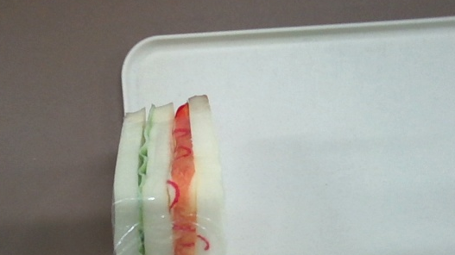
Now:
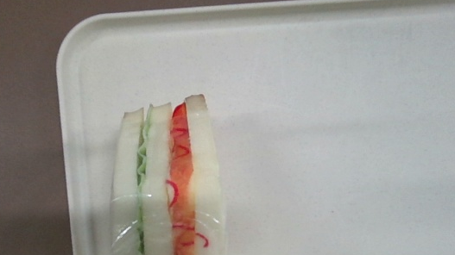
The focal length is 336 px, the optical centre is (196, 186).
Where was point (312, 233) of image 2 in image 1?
[311, 201]
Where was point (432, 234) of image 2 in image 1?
[402, 201]
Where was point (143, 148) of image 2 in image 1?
moved
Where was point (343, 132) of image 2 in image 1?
[335, 124]
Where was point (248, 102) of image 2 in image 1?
[263, 102]
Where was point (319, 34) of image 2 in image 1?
[317, 50]
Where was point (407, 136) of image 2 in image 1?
[382, 127]
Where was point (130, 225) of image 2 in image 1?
moved
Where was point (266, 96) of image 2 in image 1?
[277, 97]
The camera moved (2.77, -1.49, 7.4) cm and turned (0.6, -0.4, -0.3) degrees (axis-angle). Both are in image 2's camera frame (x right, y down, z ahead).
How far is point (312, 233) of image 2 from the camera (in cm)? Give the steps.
Same point in image 1: (311, 201)
Lens distortion: small
With the camera's turn undone = (311, 201) rotated by (-0.6, 0.4, 0.3) degrees = (314, 205)
Shift in y = 205 - 233 = -28 px
Pixels from centre = 205 - 186 = 19 px
Depth = (focal length * move down - pixels from centre * move ahead) / shift = (336 * (-1.49) - 19 * 7.4) / (-28) = (-500.64 - 140.6) / (-28) = -641.24 / (-28) = 22.9 cm
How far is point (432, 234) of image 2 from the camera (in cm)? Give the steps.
Same point in image 1: (402, 201)
Lens distortion: small
With the camera's turn undone = (402, 201) rotated by (-0.6, 0.4, 0.3) degrees = (405, 206)
Shift in y = 206 - 234 = -28 px
Pixels from centre = 206 - 186 = 20 px
Depth = (focal length * move down - pixels from centre * move ahead) / shift = (336 * (-1.49) - 20 * 7.4) / (-28) = (-500.64 - 148) / (-28) = -648.64 / (-28) = 23.2 cm
